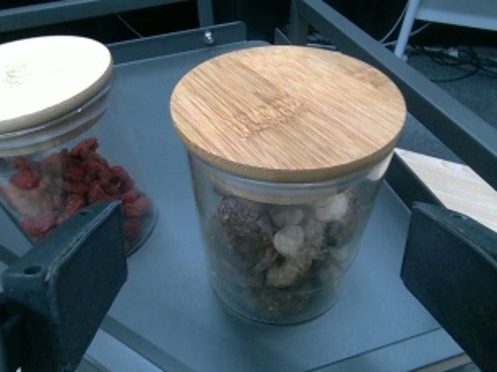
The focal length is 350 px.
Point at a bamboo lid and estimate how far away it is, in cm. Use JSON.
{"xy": [289, 112], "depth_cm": 9.7}
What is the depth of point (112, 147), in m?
0.140
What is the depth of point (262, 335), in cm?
14.3
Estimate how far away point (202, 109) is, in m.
0.099
